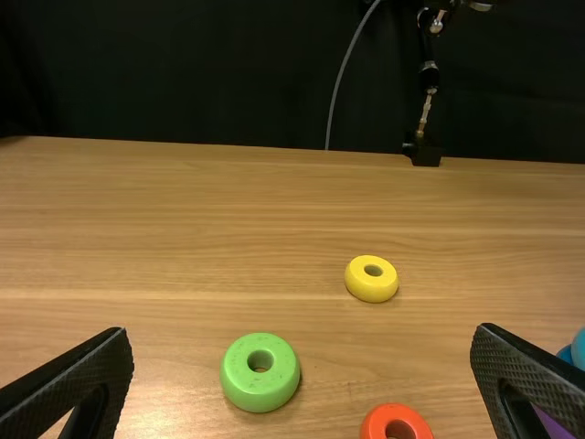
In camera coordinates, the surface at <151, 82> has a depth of 62.1 cm.
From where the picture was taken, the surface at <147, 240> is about 36.7 cm away.
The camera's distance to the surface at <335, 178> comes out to 52.8 cm.
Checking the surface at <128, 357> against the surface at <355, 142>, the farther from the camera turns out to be the surface at <355, 142>.
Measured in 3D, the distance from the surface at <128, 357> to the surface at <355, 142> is 66.5 cm.
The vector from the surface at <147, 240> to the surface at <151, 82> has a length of 37.6 cm.
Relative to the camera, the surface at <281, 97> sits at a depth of 64.6 cm.
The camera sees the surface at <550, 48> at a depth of 65.1 cm.
